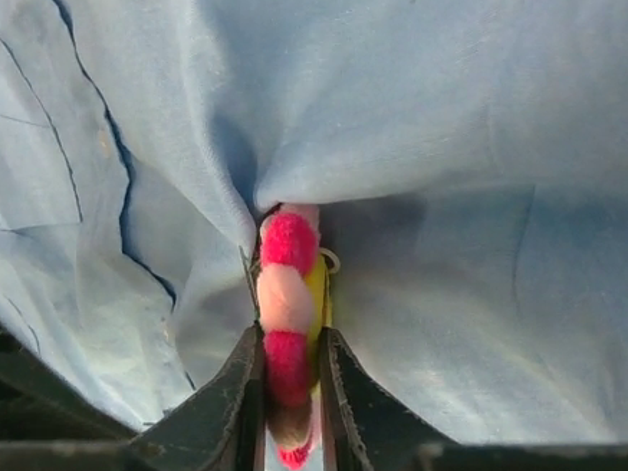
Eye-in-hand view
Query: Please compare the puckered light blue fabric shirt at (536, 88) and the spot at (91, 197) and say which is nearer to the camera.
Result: The puckered light blue fabric shirt at (536, 88)
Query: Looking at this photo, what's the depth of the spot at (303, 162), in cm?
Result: 13.1 cm
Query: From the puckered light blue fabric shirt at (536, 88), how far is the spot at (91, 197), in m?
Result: 0.202 m
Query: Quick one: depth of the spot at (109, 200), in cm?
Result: 23.2 cm
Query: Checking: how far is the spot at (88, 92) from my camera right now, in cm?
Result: 21.1 cm
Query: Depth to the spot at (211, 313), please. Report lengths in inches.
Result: 8.0 in
